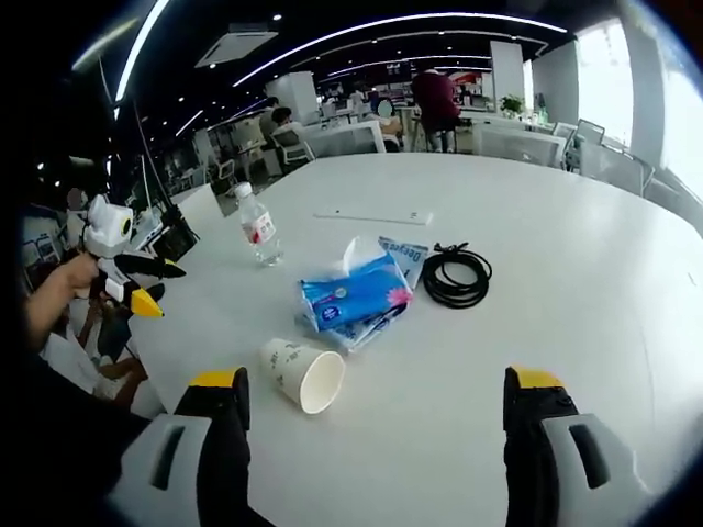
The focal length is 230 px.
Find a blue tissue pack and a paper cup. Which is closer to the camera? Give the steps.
Blue tissue pack: pixel (375, 288), depth ≈ 31.2 cm
Paper cup: pixel (309, 373), depth ≈ 21.3 cm
Comparison: 21.3 < 31.2
Closer: paper cup
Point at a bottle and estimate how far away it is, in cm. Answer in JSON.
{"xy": [259, 231], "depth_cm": 41.3}
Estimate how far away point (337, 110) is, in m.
3.54
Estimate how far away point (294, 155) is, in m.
2.98
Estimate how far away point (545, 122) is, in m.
2.44
